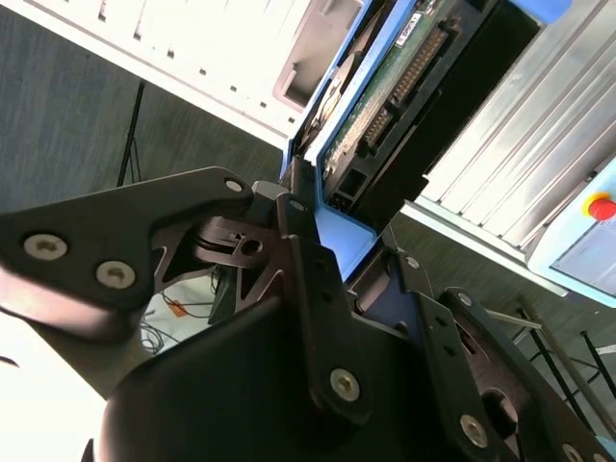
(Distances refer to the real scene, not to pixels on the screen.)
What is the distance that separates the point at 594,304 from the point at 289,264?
2.112 meters

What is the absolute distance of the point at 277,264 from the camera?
3.85 inches

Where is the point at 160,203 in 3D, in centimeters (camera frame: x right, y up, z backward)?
(-3.4, 0.6, -8.9)

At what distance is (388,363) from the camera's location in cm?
8.5

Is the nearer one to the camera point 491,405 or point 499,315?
point 491,405

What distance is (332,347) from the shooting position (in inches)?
2.83

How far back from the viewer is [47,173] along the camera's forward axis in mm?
1339

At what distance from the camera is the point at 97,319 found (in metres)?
0.063

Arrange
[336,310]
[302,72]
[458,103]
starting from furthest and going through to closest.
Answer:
[302,72]
[458,103]
[336,310]

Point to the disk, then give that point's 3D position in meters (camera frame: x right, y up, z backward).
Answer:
(385, 87), at (0.025, 0.045, -0.120)

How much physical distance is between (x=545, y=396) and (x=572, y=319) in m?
2.068

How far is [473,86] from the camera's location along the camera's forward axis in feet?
0.352

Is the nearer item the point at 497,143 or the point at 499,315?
the point at 497,143

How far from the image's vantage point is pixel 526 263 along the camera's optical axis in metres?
0.555

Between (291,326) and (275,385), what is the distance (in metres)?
0.014

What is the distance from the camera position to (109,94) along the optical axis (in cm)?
119.1

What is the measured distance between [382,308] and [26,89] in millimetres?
1478

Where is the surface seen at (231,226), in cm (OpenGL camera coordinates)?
(-2.1, 0.1, -10.4)
